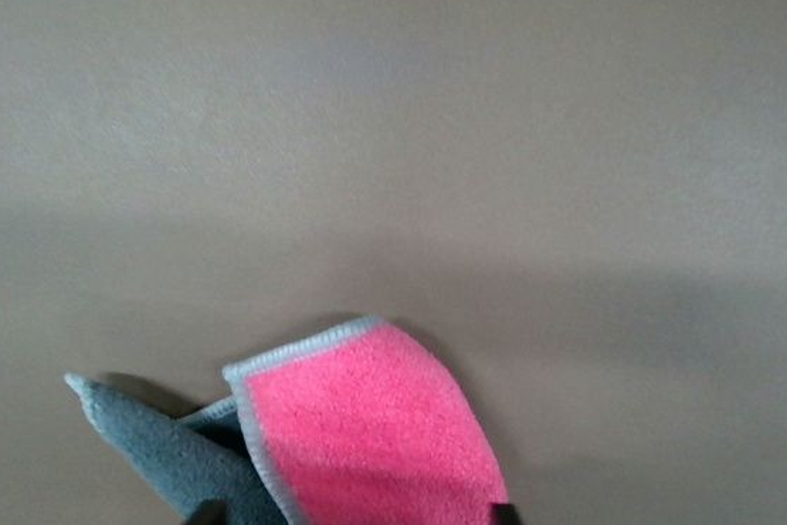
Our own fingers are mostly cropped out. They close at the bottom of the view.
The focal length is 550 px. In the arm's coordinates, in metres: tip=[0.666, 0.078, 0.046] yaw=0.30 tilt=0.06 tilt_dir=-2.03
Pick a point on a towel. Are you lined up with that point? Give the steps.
Towel: at (369, 464)
Spot straight below the gripper: (363, 524)
Gap right in the image ≈ 0.001 m
Gap up in the image ≈ 0.011 m
Image right, in the arm's axes = (cos(yaw), sin(yaw)) = (cos(0.30), sin(0.30)) = (0.955, 0.296)
Image up, in the arm's axes = (-sin(yaw), cos(yaw)) = (-0.296, 0.955)
Move = gap right · image right + gap up · image up = 0.001 · (0.955, 0.296) + 0.011 · (-0.296, 0.955) = (-0.002, 0.011) m
Target = tip + move = (0.666, 0.078) + (-0.002, 0.011) = (0.664, 0.089) m
Length of the move = √((-0.002)² + 0.011²) = 0.011 m
Lined up (within 0.02 m)? 0.011 < 0.02, so yes
